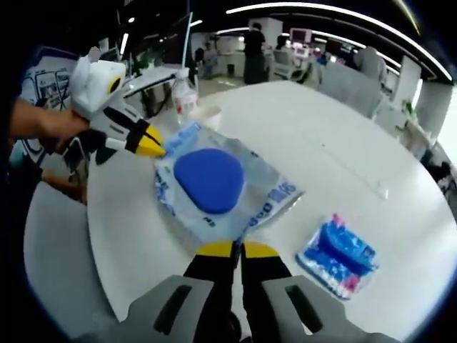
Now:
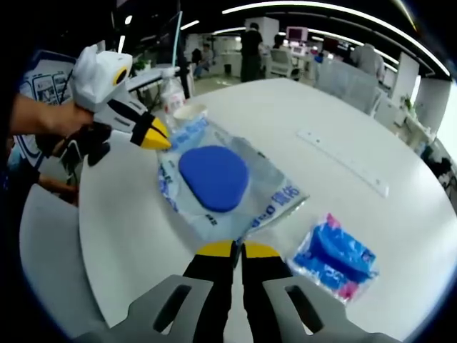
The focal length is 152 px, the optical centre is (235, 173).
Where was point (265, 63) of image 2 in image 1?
[268, 64]
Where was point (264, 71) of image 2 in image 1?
[267, 72]
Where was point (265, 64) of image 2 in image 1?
[268, 65]
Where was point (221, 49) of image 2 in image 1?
[224, 49]
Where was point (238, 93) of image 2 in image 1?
[242, 95]
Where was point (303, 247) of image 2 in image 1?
[313, 242]
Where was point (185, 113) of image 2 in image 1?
[198, 115]
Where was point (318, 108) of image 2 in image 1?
[322, 113]
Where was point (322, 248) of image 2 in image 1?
[330, 243]
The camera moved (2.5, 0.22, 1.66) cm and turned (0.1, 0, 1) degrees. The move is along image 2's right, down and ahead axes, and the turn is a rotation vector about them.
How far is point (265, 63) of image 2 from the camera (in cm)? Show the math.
Same point in image 1: (268, 64)
Lens distortion: too large to triangulate
Depth: about 274.4 cm
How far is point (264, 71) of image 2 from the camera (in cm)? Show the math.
Same point in image 1: (267, 72)
Lens distortion: too large to triangulate
Depth: about 288.4 cm
